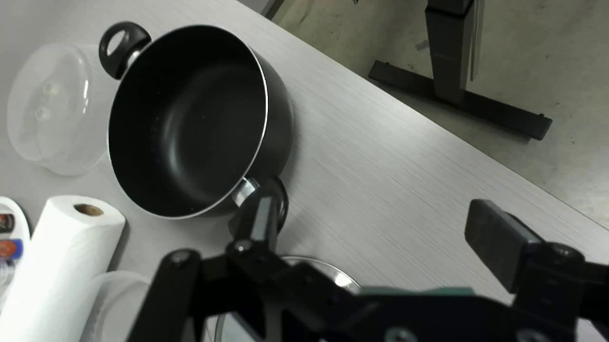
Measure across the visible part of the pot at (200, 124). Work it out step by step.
Real size ≈ 25.6 cm
Edges: (110, 117), (292, 128)
Size in the image = √((292 - 110)² + (128 - 117)²) = 182 px
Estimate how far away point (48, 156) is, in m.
0.630
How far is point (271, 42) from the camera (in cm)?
51.4
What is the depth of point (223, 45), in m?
0.473
